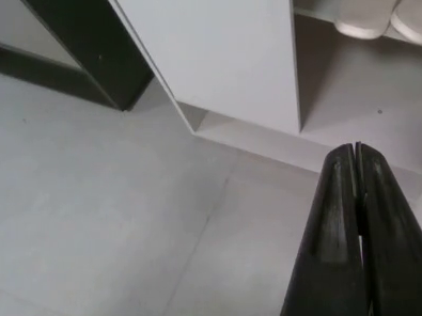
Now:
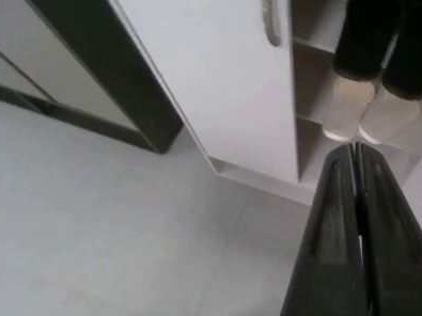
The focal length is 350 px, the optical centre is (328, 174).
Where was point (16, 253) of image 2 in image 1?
out of view
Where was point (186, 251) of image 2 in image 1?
[150, 234]
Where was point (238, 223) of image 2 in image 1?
[219, 198]
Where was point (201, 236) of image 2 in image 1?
[170, 215]
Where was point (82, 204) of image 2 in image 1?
[21, 178]
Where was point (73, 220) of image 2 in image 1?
[6, 198]
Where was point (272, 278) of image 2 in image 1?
[263, 268]
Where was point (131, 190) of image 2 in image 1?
[85, 159]
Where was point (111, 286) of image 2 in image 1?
[49, 282]
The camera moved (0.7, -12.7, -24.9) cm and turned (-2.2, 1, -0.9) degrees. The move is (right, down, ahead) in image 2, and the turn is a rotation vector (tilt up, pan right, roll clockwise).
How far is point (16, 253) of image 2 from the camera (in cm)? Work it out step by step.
Match in image 1: out of view, so can't triangulate
Depth by eye ~ 101.2 cm
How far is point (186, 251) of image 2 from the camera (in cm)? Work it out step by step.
Match in image 1: (150, 234)
Lens distortion: small
With the camera's turn undone = (150, 234) rotated by (2.2, -1, 0.9) degrees = (142, 218)
Disparity in x = 142 - 186 = -44 px
Pixels from centre = 142 - 328 = -186 px
Depth = (focal length * move right - pixels from centre * move ahead) / disparity = (350 * 0.7 - (-186) * (-24.9)) / (-44) = (245 - 4631.4) / (-44) = -4386.4 / (-44) = 99.7 cm
